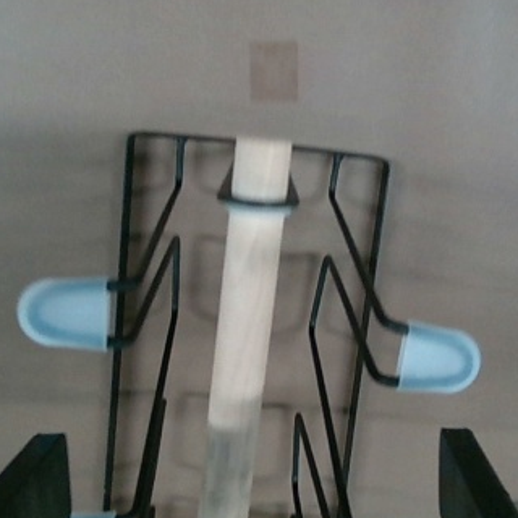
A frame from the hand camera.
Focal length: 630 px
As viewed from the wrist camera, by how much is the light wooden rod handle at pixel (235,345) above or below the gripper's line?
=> up: 1.5 centimetres
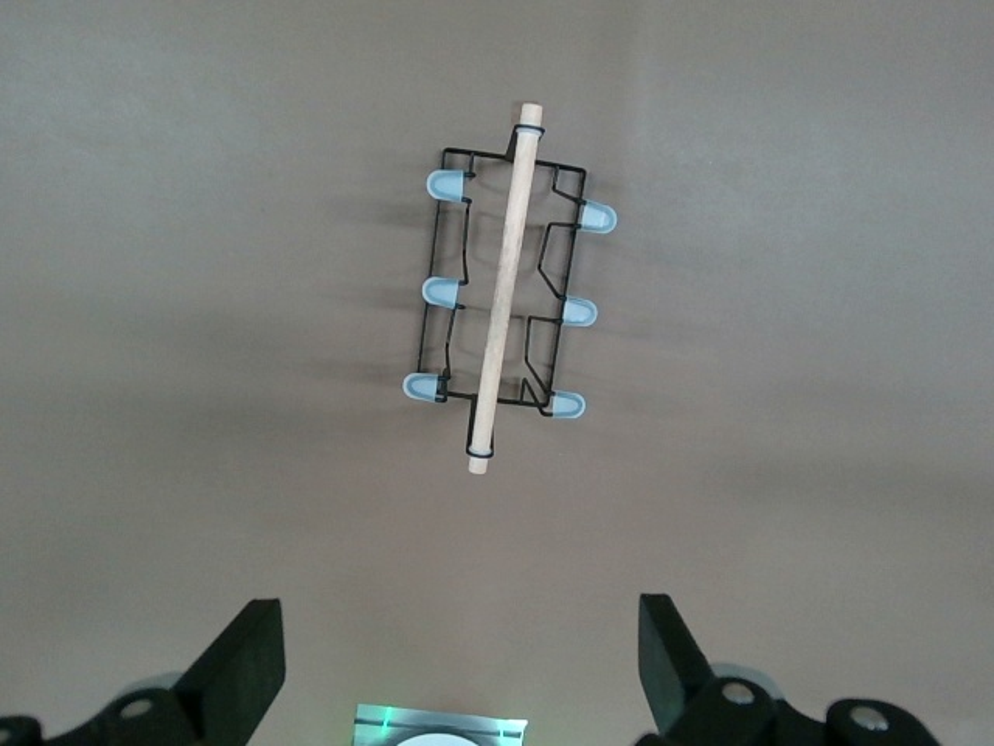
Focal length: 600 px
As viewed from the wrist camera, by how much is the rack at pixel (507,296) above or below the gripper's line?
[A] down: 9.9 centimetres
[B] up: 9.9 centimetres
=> B
